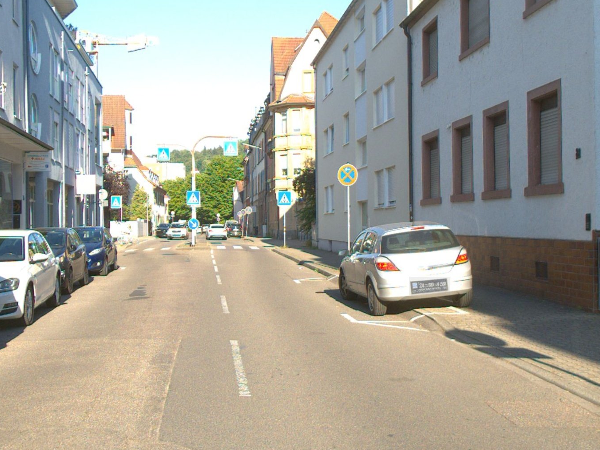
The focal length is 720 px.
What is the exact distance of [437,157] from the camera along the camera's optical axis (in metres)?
19.4

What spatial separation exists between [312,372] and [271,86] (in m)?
61.1

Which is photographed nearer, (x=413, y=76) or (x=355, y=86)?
(x=413, y=76)

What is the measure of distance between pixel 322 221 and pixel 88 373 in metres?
30.7

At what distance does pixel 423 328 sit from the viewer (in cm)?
1082

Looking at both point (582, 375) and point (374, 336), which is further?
point (374, 336)

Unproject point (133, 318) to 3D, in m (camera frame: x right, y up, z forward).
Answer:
(-2.72, -1.46, 11.60)

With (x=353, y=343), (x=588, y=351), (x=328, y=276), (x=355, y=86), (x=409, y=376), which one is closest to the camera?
(x=409, y=376)

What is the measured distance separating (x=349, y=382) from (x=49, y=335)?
200 inches

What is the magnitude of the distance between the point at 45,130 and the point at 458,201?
65.9 ft

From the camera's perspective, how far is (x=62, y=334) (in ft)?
33.2

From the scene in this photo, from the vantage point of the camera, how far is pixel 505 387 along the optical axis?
698cm

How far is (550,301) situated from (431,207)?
7.13 metres

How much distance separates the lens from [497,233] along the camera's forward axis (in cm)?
1527

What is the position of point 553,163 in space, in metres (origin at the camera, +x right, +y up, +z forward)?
(4.54, 1.06, 13.14)

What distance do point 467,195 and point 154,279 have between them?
907 centimetres

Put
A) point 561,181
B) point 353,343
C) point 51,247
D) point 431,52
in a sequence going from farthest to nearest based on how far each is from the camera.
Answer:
point 431,52 > point 51,247 > point 561,181 > point 353,343

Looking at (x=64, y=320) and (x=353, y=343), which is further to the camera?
(x=64, y=320)

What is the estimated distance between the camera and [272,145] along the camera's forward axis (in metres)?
62.6

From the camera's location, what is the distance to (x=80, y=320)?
1163 centimetres

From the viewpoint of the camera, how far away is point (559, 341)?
9.48 m

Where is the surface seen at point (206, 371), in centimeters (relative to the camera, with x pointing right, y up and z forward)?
(-96, -144, 734)

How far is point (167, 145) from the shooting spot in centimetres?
4691
